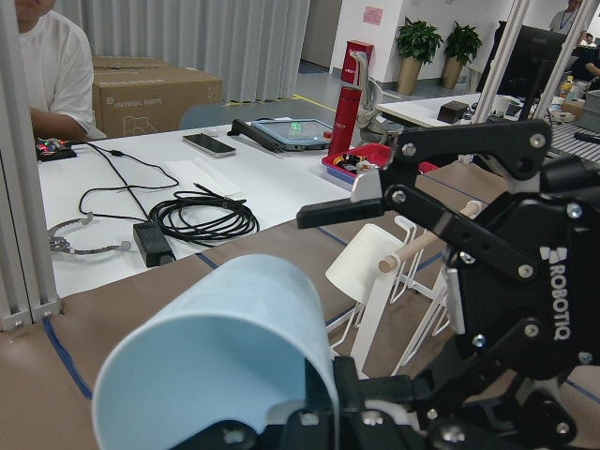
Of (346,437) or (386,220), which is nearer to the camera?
(346,437)

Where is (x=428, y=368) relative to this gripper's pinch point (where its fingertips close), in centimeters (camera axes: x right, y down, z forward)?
(4.8, 1.1, 4.9)

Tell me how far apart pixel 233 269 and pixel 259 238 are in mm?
600

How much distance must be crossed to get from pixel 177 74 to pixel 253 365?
10.528 ft

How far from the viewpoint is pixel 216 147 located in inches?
50.21

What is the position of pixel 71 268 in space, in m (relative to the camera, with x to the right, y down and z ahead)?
(-0.387, 0.070, 0.728)

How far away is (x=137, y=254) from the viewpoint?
2.596 feet

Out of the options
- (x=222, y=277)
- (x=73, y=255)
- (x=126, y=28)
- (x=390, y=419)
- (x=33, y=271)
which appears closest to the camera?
(x=390, y=419)

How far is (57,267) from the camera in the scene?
2.378ft

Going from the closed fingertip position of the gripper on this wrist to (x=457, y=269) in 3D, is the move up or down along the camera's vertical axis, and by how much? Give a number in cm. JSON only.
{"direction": "up", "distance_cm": 4.0}

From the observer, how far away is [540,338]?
0.576ft

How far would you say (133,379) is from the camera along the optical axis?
0.488ft

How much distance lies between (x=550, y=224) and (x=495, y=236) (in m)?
0.022

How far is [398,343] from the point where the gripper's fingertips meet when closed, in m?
0.462

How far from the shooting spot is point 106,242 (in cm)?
80.5

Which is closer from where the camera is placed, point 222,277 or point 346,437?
point 346,437

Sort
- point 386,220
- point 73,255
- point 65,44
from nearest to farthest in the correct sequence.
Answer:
1. point 73,255
2. point 386,220
3. point 65,44

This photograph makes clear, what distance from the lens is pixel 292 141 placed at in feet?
4.490

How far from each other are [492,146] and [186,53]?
393.6cm

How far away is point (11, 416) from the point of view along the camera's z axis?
0.416m

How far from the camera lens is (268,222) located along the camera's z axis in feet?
3.173

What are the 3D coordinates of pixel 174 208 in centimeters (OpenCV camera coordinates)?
(-27.3, -3.9, 93.0)

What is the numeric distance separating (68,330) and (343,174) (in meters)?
0.844

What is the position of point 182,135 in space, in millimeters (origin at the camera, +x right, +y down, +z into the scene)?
(-369, -281, 1337)

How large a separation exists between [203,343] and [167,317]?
59mm

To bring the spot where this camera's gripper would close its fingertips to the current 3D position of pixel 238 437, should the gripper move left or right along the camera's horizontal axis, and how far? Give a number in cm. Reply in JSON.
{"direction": "left", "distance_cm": 2.8}
